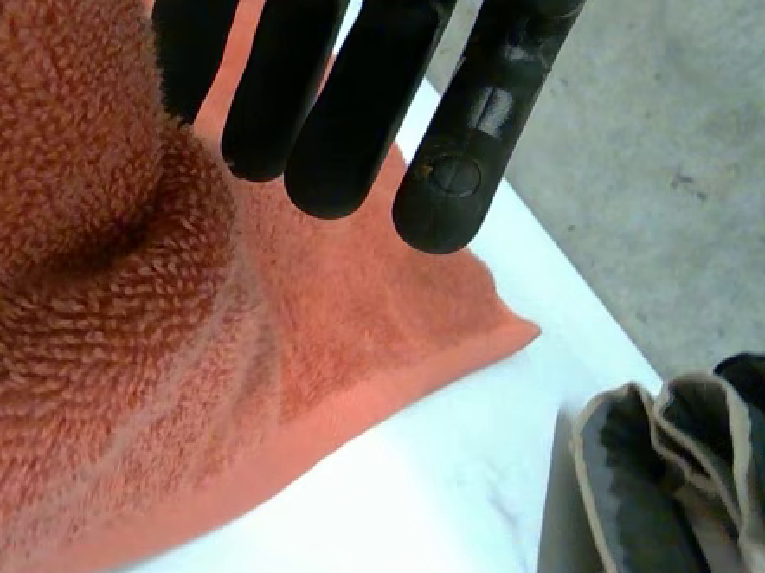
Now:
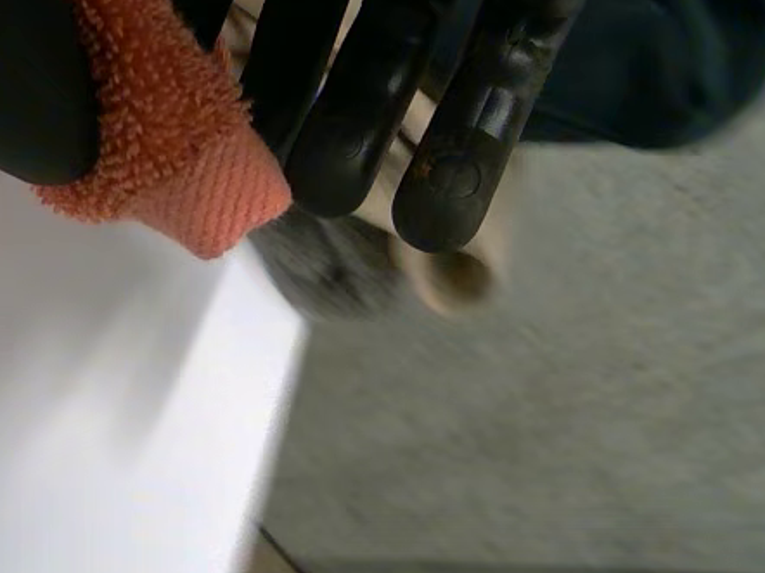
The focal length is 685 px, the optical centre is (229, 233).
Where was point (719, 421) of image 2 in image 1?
out of view
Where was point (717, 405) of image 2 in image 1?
out of view
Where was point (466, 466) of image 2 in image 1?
out of view
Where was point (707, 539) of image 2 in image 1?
out of view
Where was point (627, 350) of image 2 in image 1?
out of view
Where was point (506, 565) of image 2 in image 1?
out of view
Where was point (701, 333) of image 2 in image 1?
out of view
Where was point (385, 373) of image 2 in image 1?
out of view
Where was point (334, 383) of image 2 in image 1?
out of view
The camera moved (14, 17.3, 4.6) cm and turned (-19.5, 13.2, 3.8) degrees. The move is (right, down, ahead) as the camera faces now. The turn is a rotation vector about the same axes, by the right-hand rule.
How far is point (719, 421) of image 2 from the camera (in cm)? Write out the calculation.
Match in image 1: out of view, so can't triangulate
Depth by eye ≈ 79.6 cm
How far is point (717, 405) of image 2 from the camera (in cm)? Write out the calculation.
Match in image 1: out of view, so can't triangulate
Depth by eye ≈ 78.4 cm
